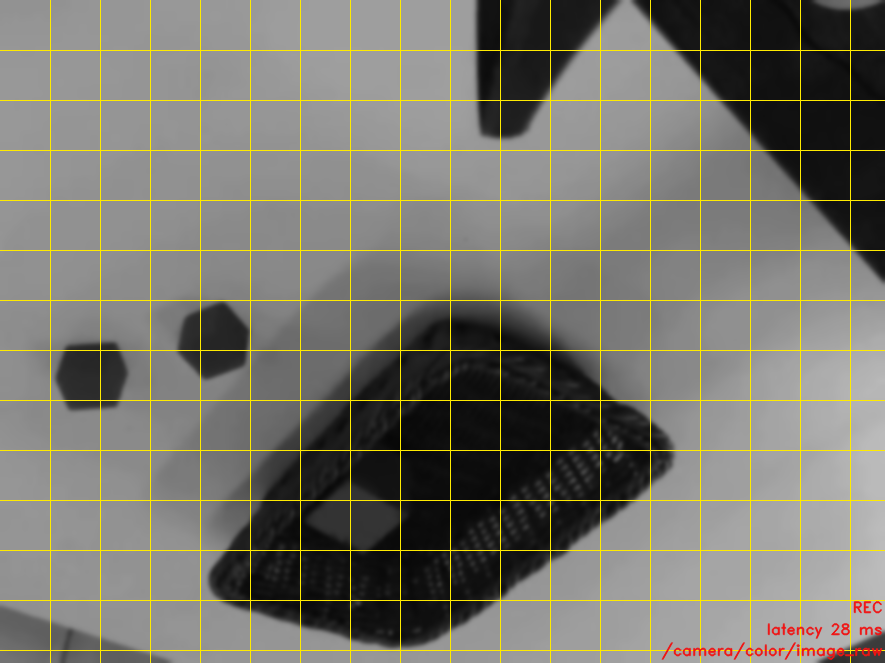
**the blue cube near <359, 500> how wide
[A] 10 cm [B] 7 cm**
B

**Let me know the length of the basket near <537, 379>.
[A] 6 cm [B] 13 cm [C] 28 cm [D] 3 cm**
C

